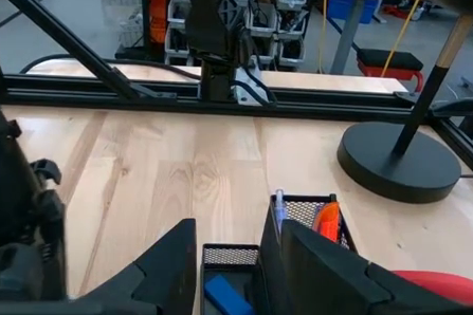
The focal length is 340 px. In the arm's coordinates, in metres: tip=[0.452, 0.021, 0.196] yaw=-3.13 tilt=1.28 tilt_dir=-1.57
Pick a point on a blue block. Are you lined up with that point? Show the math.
Blue block: pixel (229, 300)
Spot straight below the gripper: below the picture
Offset right in the picture ≈ 0.018 m
Offset up in the picture ≈ 0.095 m
Picture right, in the arm's axes = (cos(yaw), sin(yaw)) = (cos(-3.13), sin(-3.13)) = (-1.000, -0.012)
Picture up, in the arm's axes = (-sin(yaw), cos(yaw)) = (0.012, -1.000)
Move = offset right × picture right + offset up × picture up = 0.018 × (-1.000, -0.012) + 0.095 × (0.012, -1.000) = (-0.017, -0.095) m
Goal = tip + move = (0.452, 0.021) + (-0.017, -0.095) = (0.435, -0.074) m
Length of the move = √((-0.017)² + (-0.095)²) = 0.097 m
Lined up (within 0.02 m)? 0.097 ≥ 0.02, so no
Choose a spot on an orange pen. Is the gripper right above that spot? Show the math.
Orange pen: pixel (326, 220)
Spot straight below the gripper: below the picture
Offset right in the picture ≈ 0.079 m
Offset up in the picture ≈ 0.097 m
Picture right, in the arm's axes = (cos(yaw), sin(yaw)) = (cos(-3.13), sin(-3.13)) = (-1.000, -0.012)
Picture up, in the arm's axes = (-sin(yaw), cos(yaw)) = (0.012, -1.000)
Move = offset right × picture right + offset up × picture up = 0.079 × (-1.000, -0.012) + 0.097 × (0.012, -1.000) = (-0.078, -0.098) m
Goal = tip + move = (0.452, 0.021) + (-0.078, -0.098) = (0.374, -0.077) m
Length of the move = √((-0.078)² + (-0.098)²) = 0.125 m
Lined up (within 0.02 m)? 0.125 ≥ 0.02, so no
